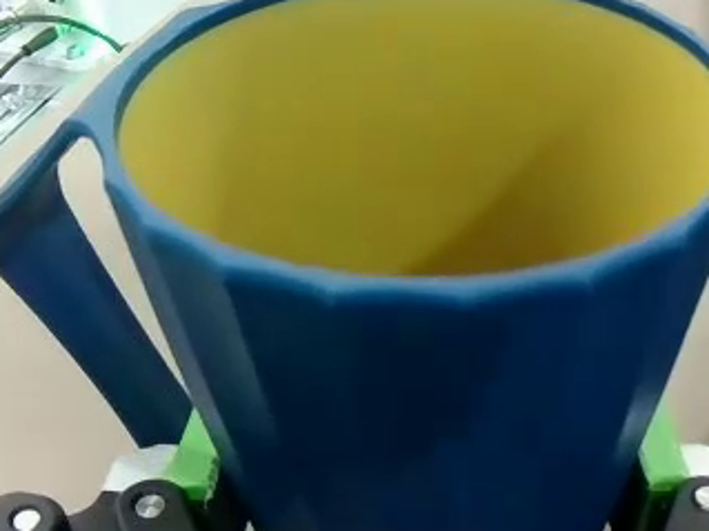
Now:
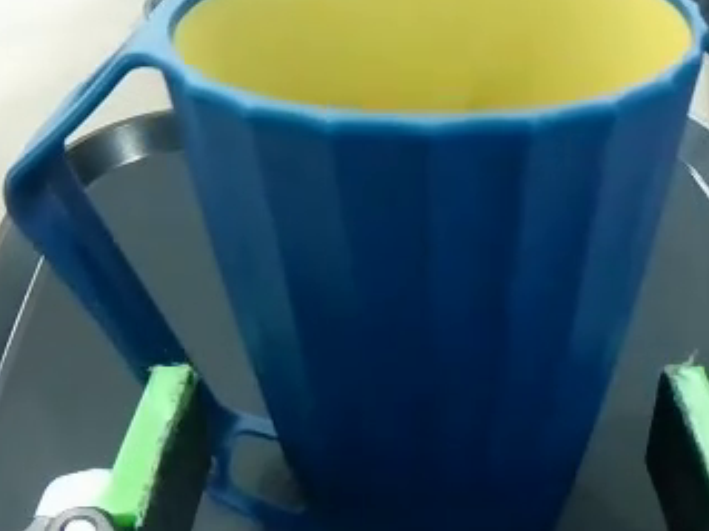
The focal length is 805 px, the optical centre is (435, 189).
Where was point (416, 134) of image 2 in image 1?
moved
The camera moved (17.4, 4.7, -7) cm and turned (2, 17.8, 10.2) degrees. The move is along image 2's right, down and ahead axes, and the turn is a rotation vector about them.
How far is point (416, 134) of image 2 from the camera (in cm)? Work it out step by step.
Same point in image 1: it moved, so can't triangulate
Depth by eye ≈ 8.7 cm
